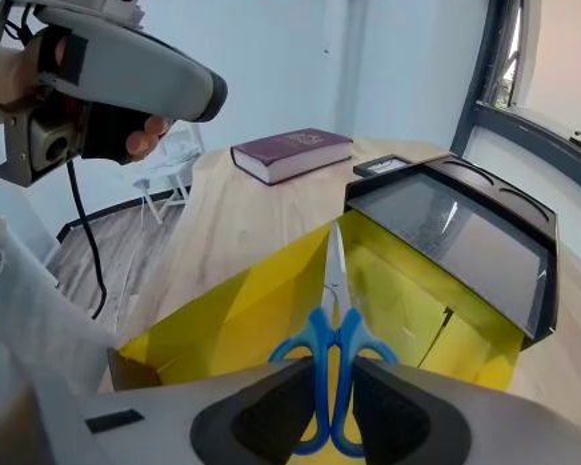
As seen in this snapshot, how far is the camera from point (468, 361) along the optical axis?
0.104 m

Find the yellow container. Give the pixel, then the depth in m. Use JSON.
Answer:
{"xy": [412, 295], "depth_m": 0.165}

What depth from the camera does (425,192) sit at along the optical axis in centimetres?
20.3

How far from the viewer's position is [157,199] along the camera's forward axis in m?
1.849

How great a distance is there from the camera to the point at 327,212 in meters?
0.293

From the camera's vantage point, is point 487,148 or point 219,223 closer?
point 219,223

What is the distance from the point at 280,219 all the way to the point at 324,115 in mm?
1382

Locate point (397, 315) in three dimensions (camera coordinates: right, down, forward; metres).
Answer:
(0.095, 0.074, 0.153)

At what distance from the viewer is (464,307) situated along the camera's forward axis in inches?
5.14

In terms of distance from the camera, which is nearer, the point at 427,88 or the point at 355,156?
the point at 355,156

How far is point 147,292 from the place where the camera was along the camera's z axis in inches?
8.35

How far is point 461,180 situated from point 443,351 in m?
0.211

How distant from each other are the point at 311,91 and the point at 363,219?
4.702ft

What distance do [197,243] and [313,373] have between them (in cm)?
22.9

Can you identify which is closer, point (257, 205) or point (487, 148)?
point (257, 205)

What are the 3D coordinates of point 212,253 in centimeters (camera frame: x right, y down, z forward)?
(-9.6, 2.5, 24.8)

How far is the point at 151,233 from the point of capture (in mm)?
1560

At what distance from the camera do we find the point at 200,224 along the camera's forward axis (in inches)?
11.77

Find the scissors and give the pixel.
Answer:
[336,365]
